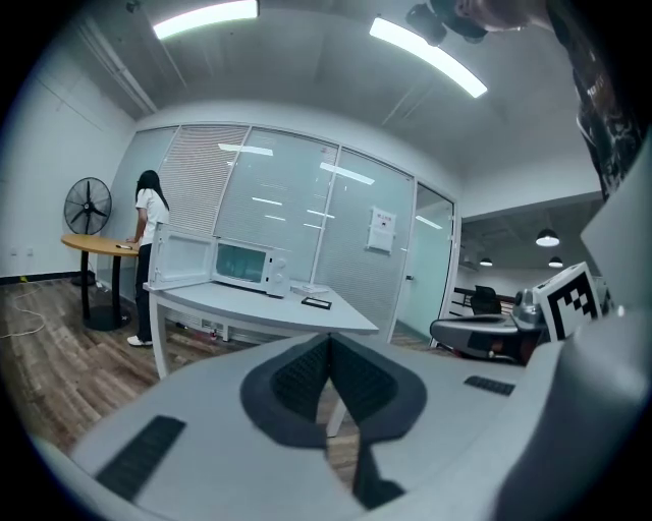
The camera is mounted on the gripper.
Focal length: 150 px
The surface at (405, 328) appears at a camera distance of 2.0 m.
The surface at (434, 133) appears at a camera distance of 1.9 m.
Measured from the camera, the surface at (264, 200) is 1.4 m away.
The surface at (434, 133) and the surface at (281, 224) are 3.0 m apart.
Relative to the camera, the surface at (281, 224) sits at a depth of 1.5 m.
